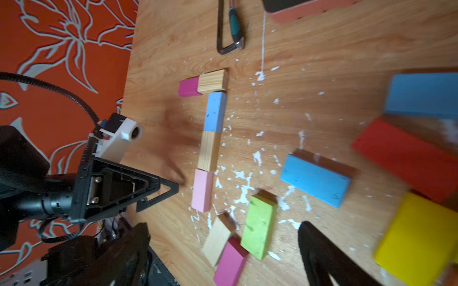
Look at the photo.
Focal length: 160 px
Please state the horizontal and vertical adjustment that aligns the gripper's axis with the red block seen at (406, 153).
It needs 13.9 centimeters right and 2.4 centimeters up.
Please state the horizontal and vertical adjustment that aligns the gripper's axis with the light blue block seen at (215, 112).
Move 1.6 centimeters left and 0.9 centimeters up.
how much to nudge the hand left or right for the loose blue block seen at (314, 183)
From here, 8.9 centimeters right.
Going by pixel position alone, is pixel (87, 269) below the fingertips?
Yes.
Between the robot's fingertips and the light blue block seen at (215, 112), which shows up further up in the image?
The light blue block seen at (215, 112) is further up in the image.
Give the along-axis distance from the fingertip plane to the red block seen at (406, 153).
Something like 4.4 centimeters.
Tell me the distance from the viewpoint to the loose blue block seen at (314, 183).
It's 16.0 centimeters away.
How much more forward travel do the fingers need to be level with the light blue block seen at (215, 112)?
Around 18.7 centimeters to go.
